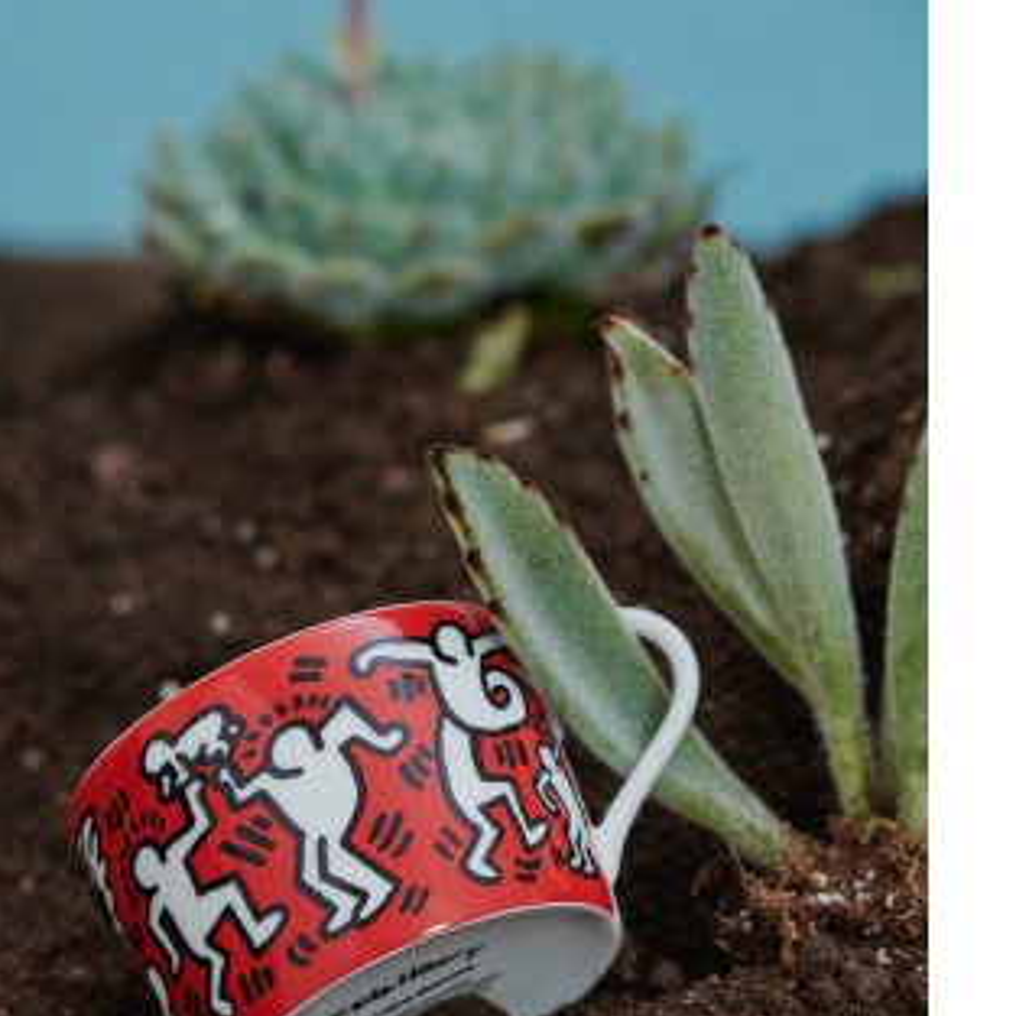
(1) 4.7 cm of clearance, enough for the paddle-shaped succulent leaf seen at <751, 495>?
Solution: Yes.
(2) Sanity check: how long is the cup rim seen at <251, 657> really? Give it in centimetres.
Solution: Approximately 8.0 cm.
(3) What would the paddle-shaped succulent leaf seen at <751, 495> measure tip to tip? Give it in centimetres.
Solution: Approximately 11.5 cm.
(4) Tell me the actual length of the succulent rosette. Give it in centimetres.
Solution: Approximately 15.8 cm.
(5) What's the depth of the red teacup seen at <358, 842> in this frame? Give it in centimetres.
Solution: Approximately 60.7 cm.
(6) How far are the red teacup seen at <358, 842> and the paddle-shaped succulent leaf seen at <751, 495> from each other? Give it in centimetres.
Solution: Approximately 10.9 cm.
